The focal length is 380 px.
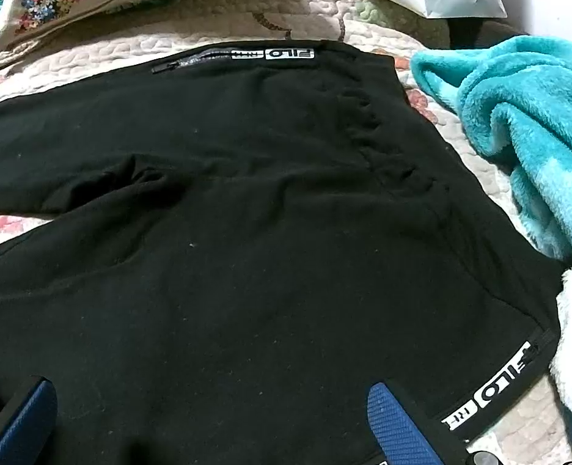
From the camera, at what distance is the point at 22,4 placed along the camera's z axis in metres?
0.296

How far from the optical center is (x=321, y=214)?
21.5 cm

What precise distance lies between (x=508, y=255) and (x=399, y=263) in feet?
0.263

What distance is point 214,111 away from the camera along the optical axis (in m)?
0.277

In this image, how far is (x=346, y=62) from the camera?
0.320m

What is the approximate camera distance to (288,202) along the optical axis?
0.218 meters

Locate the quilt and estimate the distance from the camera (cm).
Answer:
(109, 60), 35.3 cm

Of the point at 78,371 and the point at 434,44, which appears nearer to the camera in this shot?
the point at 78,371

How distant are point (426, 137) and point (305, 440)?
223mm

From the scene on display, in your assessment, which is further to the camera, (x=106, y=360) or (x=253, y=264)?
(x=253, y=264)

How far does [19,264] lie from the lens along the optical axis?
0.529 ft

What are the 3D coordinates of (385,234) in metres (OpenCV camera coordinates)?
(0.057, 0.001, 0.210)

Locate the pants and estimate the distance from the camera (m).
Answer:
[219, 241], 0.193 m

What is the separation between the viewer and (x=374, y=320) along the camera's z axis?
0.174 m

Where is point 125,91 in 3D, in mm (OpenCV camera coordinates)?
(-136, -129, 296)

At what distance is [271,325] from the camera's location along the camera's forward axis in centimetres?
16.5

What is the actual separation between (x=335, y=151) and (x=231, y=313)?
140 millimetres

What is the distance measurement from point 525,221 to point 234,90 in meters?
0.255

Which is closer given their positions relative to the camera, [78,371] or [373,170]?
[78,371]
